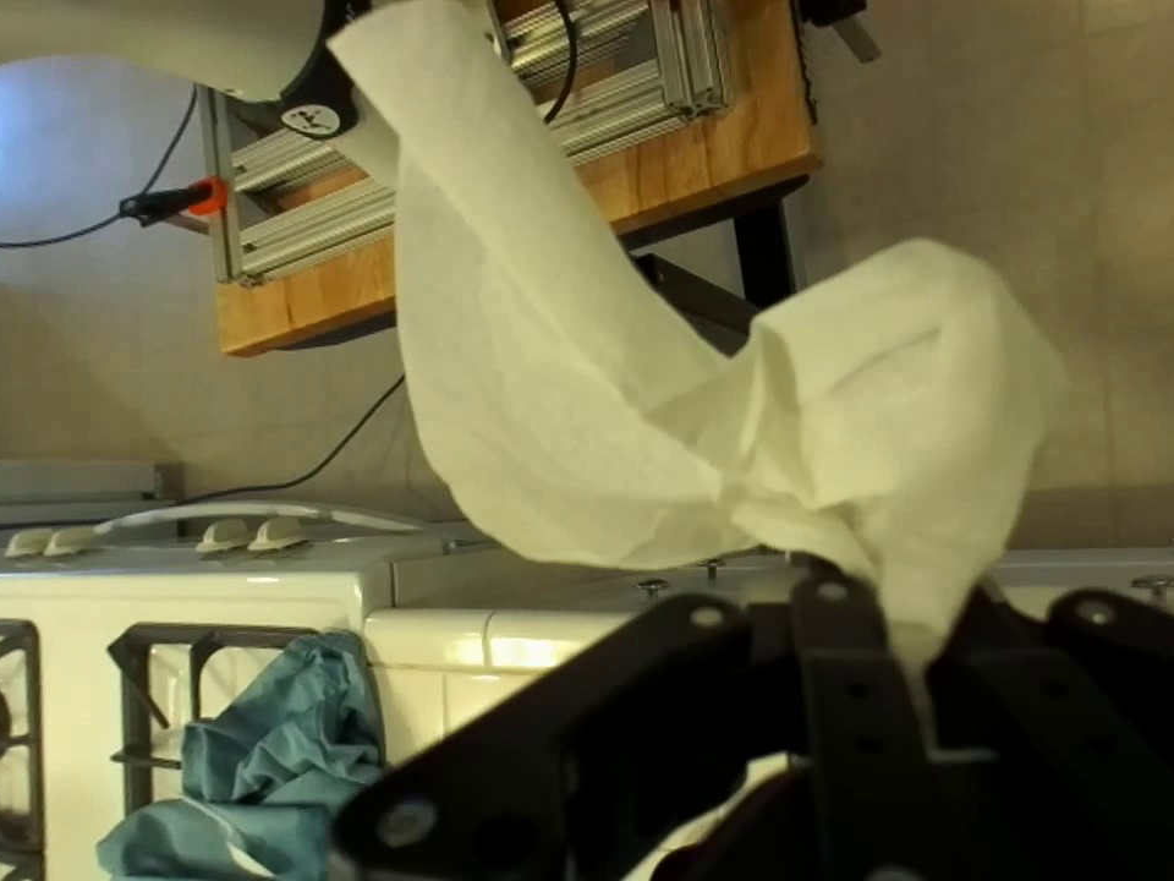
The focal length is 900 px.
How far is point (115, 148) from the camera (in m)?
2.595
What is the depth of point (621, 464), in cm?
16.0
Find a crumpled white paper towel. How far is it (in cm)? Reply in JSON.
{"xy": [557, 319], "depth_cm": 15.4}
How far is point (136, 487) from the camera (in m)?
2.421
